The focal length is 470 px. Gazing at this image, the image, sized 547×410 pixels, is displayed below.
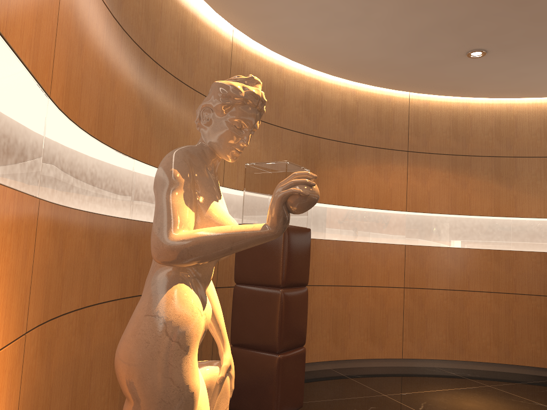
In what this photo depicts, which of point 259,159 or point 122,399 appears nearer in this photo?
point 122,399

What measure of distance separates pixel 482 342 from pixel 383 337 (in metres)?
1.22

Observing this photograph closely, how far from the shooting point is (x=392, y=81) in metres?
5.47

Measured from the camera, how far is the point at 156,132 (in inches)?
136

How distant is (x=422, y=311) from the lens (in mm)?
5690

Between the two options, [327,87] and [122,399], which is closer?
[122,399]

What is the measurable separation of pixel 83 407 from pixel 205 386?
154 centimetres

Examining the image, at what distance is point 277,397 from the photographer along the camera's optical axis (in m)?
3.51

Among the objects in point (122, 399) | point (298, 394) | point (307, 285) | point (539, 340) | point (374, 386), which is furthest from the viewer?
point (539, 340)

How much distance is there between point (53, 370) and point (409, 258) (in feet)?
14.5

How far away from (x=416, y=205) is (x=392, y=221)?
368mm

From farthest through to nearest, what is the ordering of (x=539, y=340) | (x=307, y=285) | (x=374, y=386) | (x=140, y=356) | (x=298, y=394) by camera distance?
(x=539, y=340) → (x=307, y=285) → (x=374, y=386) → (x=298, y=394) → (x=140, y=356)

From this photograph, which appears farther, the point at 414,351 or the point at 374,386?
the point at 414,351

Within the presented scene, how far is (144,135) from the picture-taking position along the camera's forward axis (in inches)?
129

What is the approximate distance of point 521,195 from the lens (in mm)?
5768

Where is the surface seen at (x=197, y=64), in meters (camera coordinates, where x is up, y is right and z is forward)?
(1.19, -0.64, 4.01)

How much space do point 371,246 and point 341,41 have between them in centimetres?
238

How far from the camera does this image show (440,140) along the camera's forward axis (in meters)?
5.91

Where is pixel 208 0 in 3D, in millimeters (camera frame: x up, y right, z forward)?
(1683, -537, 3891)

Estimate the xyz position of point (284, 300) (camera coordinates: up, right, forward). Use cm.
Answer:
(-73, 9, 360)

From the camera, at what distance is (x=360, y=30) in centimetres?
426

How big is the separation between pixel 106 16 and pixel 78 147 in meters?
0.81

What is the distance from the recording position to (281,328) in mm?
3563
